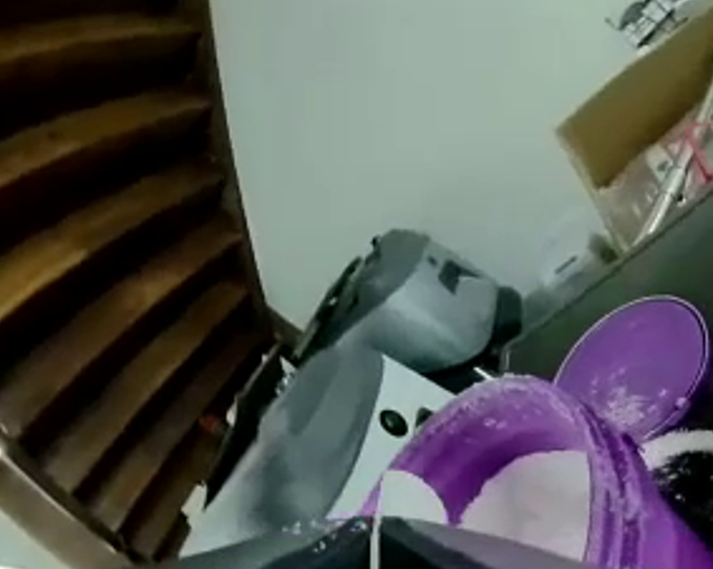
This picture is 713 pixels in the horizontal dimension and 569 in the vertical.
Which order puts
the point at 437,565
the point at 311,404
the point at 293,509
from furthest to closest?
the point at 311,404, the point at 293,509, the point at 437,565

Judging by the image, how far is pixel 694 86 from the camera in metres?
0.604

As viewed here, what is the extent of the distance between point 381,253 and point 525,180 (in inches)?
26.35

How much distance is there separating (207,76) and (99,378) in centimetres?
116.1

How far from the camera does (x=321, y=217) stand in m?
1.593

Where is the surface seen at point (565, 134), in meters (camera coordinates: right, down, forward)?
(0.433, -0.326, 0.721)

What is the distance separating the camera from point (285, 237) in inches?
65.98

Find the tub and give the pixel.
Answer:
(547, 477)

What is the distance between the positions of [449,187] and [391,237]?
42.6 centimetres

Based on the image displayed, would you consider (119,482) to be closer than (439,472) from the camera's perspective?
No

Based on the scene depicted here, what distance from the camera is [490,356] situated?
3.240 feet

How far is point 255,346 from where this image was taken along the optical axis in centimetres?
189.8

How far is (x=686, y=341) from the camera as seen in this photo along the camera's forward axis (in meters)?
0.249

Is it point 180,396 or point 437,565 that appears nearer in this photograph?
point 437,565

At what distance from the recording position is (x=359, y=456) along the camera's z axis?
0.468 meters

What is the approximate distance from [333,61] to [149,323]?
1.146 m

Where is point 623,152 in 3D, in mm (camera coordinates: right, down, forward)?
(585, -311, 724)

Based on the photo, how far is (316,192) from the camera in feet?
5.056
